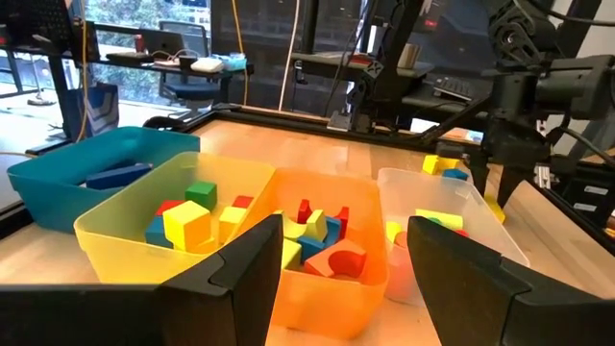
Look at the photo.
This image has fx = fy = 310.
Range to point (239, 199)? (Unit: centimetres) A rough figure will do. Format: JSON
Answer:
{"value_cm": 38}
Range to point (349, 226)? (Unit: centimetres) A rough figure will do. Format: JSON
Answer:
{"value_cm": 40}
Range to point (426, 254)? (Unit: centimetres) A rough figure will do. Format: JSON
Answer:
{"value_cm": 9}
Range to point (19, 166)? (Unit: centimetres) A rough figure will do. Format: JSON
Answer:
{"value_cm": 32}
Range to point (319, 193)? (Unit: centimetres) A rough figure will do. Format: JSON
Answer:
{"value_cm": 40}
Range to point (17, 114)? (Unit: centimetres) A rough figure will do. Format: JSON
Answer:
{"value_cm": 305}
